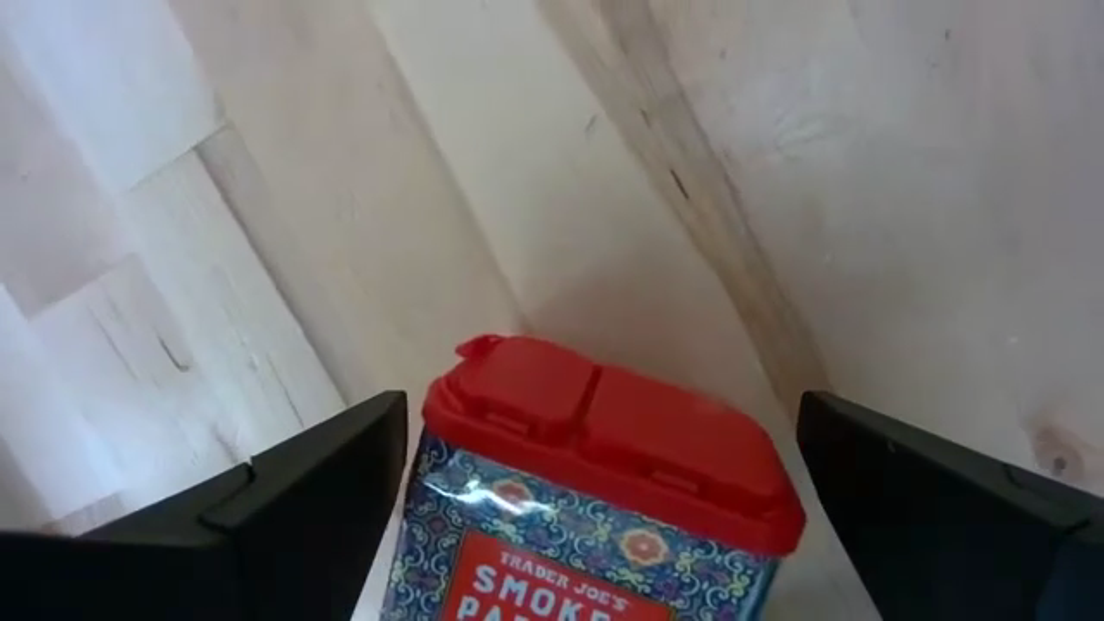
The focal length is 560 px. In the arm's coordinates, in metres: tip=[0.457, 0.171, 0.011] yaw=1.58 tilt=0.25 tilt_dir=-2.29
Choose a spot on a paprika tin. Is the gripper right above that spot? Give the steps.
Paprika tin: pixel (587, 466)
Going straight down, the gripper lands at: (608, 413)
Offset right in the picture: about -0.001 m
Offset up in the picture: about 0.000 m
Picture right, in the arm's axes = (cos(yaw), sin(yaw)) = (cos(1.58), sin(1.58)) = (-0.009, 1.000)
Picture up, in the arm's axes = (-sin(yaw), cos(yaw)) = (-1.000, -0.009)
Move = offset right * picture right + offset up * picture up = -0.001 * (-0.009, 1.000) + 0.000 * (-1.000, -0.009) = (0.000, -0.001) m
New position = tip + move = (0.457, 0.171) + (0.000, -0.001) = (0.457, 0.170) m
Distance to move = sqrt(0.000^2 + (-0.001)^2) = 0.001 m
Lined up (within 0.02 m)? 0.001 < 0.02, so yes
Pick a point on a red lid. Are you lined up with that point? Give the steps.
Red lid: pixel (604, 414)
Going straight down, the gripper lands at: (608, 413)
Offset right in the picture: about 0.000 m
Offset up in the picture: about 0.004 m
Picture right, in the arm's axes = (cos(yaw), sin(yaw)) = (cos(1.58), sin(1.58)) = (-0.009, 1.000)
Picture up, in the arm's axes = (-sin(yaw), cos(yaw)) = (-1.000, -0.009)
Move = offset right * picture right + offset up * picture up = 0.000 * (-0.009, 1.000) + 0.004 * (-1.000, -0.009) = (-0.004, 0.000) m
New position = tip + move = (0.457, 0.171) + (-0.004, 0.000) = (0.453, 0.171) m
Distance to move = sqrt((-0.004)^2 + 0.000^2) = 0.004 m
Lined up (within 0.02 m)? 0.004 < 0.02, so yes
